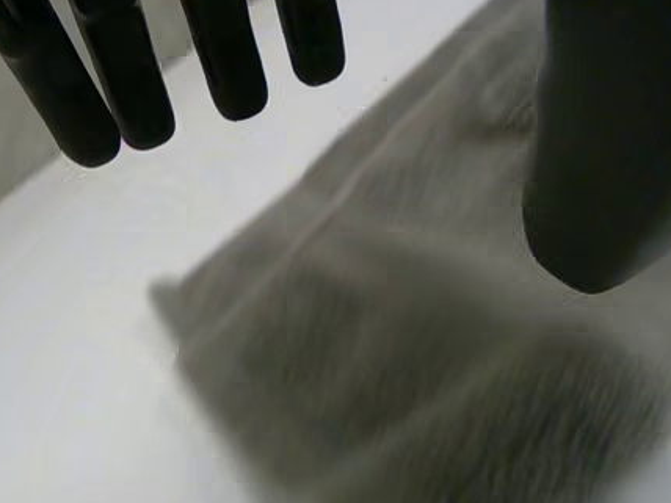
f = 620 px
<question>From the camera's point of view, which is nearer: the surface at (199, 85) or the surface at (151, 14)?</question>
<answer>The surface at (199, 85).</answer>
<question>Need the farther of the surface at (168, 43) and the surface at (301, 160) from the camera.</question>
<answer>The surface at (168, 43).</answer>
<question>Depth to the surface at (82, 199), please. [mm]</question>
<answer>496 millimetres.</answer>
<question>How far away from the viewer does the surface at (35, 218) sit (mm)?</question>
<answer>528 millimetres.</answer>
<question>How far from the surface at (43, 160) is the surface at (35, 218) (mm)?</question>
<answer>150 millimetres.</answer>
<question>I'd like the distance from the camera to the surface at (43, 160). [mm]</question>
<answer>649 millimetres.</answer>
